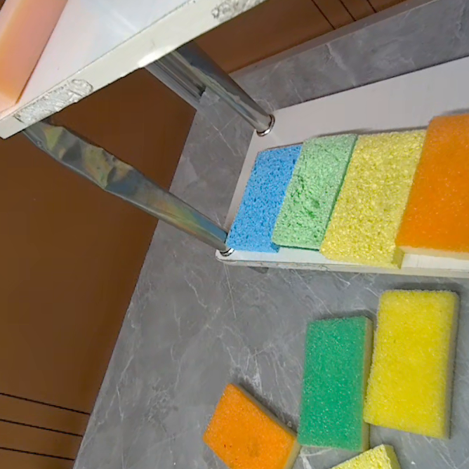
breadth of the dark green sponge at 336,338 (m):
0.064
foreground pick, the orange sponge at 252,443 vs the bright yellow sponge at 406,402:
bright yellow sponge
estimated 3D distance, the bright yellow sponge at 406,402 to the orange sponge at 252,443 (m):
0.175
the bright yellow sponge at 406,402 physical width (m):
0.067
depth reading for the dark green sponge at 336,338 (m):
0.476
